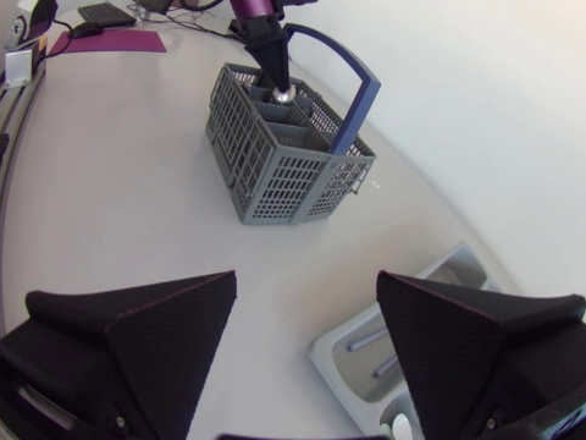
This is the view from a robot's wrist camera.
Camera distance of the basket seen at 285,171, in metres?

Roughly 0.279 metres.

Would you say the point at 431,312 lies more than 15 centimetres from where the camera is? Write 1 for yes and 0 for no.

0

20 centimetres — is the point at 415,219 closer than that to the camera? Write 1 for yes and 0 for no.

0

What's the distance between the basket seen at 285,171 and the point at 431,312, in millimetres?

It comes to 228 millimetres.

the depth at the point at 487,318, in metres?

Roughly 0.045 metres.

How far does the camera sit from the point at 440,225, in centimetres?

The camera is 56.1 centimetres from the point at 440,225.

